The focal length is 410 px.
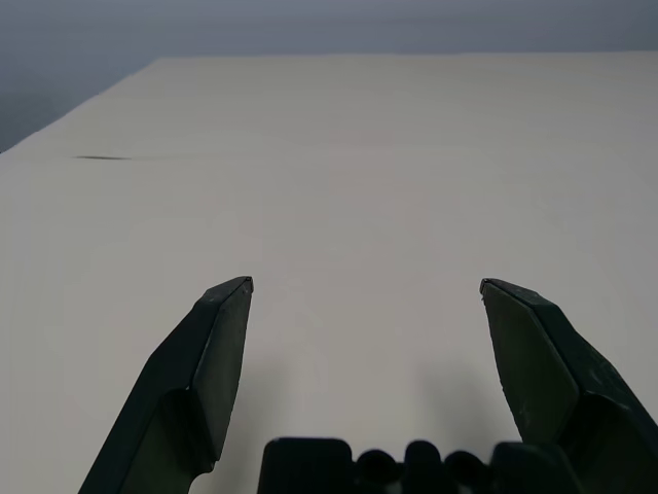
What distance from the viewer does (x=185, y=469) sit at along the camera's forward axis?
78mm

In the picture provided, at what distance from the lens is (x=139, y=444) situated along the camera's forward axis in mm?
62

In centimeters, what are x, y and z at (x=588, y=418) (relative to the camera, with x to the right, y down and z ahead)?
(4.7, 3.1, 7.3)

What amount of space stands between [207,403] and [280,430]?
6.6cm

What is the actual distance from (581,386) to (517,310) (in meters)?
0.027

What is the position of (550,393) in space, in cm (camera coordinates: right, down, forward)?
(4.4, 2.9, 8.0)

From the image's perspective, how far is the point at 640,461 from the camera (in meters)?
0.063

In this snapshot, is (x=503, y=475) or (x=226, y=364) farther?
(x=226, y=364)

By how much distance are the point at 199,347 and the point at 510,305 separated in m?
0.074

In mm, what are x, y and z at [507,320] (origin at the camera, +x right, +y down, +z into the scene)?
(45, 18, 102)

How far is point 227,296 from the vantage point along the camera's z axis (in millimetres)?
98

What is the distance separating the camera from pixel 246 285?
0.112m

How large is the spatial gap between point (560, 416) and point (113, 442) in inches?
3.10

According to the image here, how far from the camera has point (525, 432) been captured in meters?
0.088

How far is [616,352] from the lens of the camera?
0.162 meters

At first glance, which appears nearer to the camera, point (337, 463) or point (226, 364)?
point (337, 463)

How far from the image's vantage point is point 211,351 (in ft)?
0.273

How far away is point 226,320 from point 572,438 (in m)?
0.075

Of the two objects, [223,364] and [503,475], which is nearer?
[503,475]

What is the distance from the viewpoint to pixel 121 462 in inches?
2.35

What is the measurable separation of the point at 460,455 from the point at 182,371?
0.050 meters
